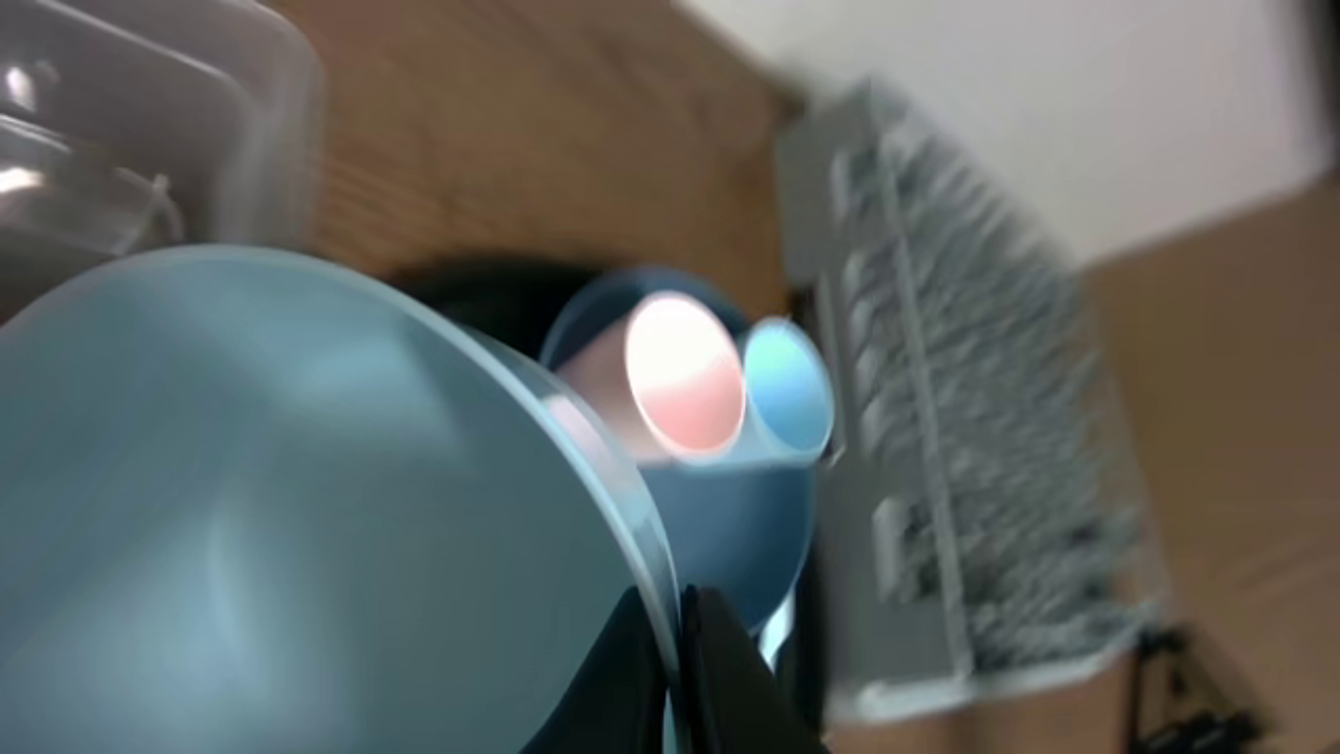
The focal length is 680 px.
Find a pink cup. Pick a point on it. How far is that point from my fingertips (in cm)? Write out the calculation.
Where the fingertips would meet: pixel (668, 618), depth ≈ 9.5 cm
Pink cup: pixel (658, 373), depth ≈ 33.1 cm
Forward = object depth - fingertip depth = 33.1 - 9.5 = 23.6 cm
Right of the fingertips ≈ -0.7 cm
Down from the fingertips ≈ -3.6 cm
Straight-line distance = sqrt(forward^2 + right^2 + down^2) = sqrt(23.6^2 + (-0.7)^2 + (-3.6)^2) = 23.9 cm
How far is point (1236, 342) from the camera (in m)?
0.896
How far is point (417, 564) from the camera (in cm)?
13.3
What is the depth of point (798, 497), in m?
0.419
